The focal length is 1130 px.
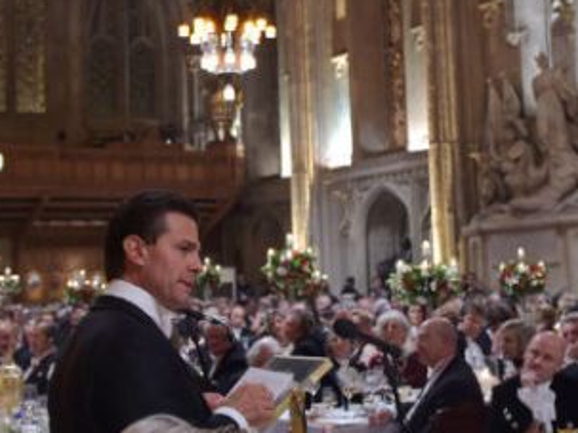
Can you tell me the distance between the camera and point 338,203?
2276cm

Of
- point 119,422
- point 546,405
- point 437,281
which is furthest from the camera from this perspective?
point 437,281

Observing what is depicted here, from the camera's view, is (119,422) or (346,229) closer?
(119,422)

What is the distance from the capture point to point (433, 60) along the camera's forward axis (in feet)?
63.1

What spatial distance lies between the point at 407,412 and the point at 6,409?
1959mm

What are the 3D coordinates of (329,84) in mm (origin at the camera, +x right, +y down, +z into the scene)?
(825, -2708, 23188)

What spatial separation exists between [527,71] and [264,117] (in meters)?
8.82

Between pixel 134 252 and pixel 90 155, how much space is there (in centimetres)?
2028

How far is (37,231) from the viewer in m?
23.2

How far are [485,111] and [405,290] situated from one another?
514 centimetres

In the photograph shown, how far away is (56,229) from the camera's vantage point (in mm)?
23373

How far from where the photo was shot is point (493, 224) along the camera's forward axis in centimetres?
1784

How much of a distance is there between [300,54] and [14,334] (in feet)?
47.1

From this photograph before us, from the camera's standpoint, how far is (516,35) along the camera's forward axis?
1828 cm

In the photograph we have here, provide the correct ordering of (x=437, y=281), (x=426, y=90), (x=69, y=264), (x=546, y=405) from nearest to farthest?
(x=546, y=405)
(x=437, y=281)
(x=426, y=90)
(x=69, y=264)

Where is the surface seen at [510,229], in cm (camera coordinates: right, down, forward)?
(347, 21, 1755)

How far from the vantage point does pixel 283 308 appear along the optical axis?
503 inches

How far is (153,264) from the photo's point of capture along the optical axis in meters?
2.70

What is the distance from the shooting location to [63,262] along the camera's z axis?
77.3 ft

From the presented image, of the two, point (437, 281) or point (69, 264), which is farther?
point (69, 264)

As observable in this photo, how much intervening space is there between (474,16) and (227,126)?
6.84 m

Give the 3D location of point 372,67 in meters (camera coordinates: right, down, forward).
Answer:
(1.69, -3.00, 22.63)

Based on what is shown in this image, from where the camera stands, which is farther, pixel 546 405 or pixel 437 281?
pixel 437 281
